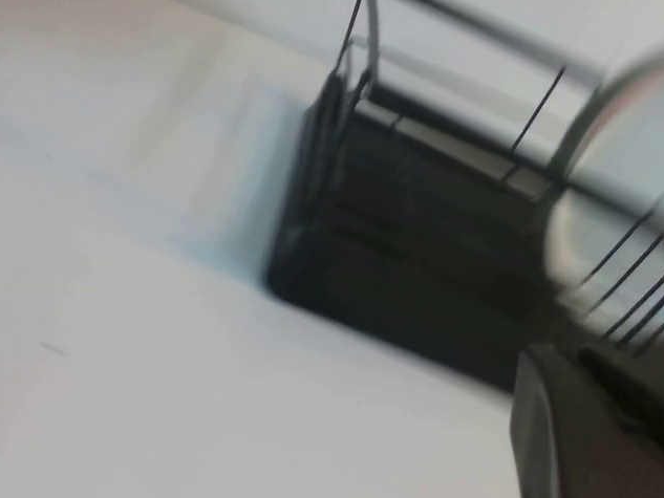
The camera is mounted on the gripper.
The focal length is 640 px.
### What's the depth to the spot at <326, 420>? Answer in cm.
33.0 cm

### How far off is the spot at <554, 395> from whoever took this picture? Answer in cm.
9.3 cm

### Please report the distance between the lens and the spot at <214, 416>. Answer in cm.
30.3 cm

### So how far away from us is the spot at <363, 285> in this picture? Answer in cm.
40.3 cm

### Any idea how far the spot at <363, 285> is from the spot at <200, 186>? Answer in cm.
14.0 cm

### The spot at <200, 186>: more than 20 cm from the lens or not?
Yes

